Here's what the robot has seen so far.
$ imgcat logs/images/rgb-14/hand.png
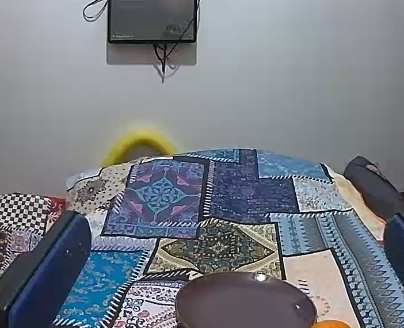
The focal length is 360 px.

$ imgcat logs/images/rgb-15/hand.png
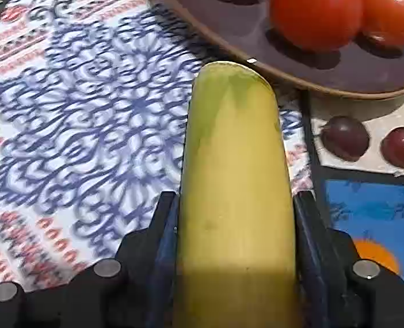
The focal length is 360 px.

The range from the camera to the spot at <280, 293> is 0.3 feet.
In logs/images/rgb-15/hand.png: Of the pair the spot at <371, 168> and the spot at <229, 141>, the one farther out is the spot at <371, 168>.
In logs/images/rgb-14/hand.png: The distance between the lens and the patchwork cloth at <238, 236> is 2.2 feet.
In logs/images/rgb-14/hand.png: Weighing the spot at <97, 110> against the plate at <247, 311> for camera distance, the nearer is the plate at <247, 311>.
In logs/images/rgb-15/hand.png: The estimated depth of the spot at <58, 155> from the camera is 0.4 feet.
